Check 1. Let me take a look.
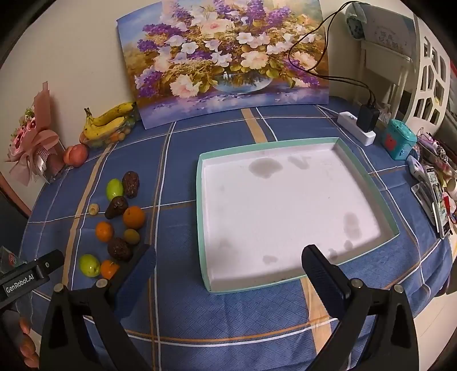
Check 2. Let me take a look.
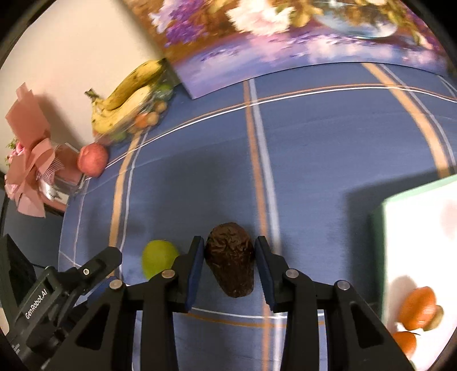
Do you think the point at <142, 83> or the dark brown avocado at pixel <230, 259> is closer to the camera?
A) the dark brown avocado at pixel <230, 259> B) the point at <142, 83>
A
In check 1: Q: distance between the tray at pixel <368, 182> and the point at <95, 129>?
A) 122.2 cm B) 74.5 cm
B
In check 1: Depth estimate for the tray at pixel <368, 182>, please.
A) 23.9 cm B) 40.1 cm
A
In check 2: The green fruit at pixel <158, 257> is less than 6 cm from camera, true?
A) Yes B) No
B
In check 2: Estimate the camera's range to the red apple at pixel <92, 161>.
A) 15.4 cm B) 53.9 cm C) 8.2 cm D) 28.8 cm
D
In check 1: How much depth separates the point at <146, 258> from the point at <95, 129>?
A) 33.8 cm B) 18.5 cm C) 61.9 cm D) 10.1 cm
A
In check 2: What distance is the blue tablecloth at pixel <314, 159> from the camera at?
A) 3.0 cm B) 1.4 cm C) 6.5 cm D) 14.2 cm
D
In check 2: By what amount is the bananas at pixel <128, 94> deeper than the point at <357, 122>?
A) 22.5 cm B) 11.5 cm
B
